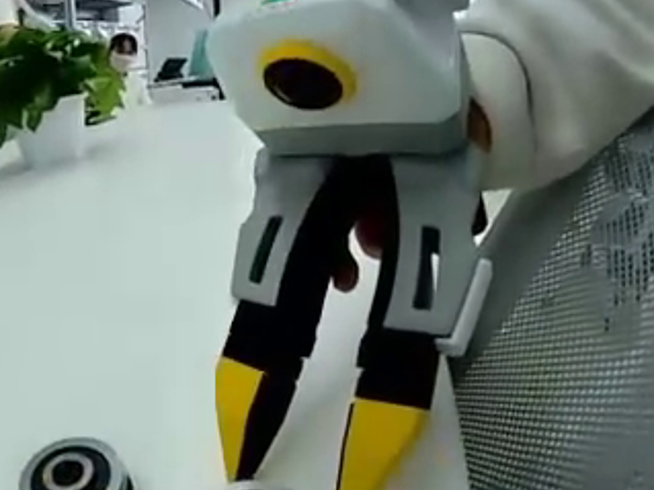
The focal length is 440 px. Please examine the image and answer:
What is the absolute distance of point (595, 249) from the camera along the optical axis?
0.638ft

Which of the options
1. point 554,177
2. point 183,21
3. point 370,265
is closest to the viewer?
point 554,177

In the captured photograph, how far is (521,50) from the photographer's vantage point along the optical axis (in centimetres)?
19.6

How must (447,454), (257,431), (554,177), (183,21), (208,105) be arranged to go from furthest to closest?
(183,21), (208,105), (554,177), (447,454), (257,431)

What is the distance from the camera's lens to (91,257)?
0.323 metres

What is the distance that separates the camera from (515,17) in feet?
0.652

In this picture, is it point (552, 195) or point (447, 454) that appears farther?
point (552, 195)

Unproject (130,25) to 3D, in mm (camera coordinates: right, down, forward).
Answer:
(-1929, -2415, 3833)

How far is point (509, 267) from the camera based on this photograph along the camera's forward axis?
0.249m

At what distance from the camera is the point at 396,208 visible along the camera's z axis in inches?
5.72

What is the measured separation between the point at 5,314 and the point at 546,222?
35.5cm

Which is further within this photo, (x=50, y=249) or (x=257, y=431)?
(x=50, y=249)

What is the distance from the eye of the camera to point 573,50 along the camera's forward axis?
19.0 centimetres

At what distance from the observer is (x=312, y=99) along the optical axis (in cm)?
12.3

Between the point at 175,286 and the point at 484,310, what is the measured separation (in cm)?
20.6

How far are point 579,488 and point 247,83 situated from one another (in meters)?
0.197

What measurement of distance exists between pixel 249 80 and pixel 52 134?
73.4 cm

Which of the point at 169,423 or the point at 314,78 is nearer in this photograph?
the point at 314,78

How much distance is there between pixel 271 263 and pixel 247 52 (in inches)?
3.00

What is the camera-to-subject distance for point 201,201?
1.497 feet

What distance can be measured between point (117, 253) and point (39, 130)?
20.29 inches

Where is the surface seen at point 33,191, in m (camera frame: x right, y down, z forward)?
(-0.415, -0.093, 0.521)

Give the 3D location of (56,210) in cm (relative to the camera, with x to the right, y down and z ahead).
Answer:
(-31.3, -5.2, 43.9)
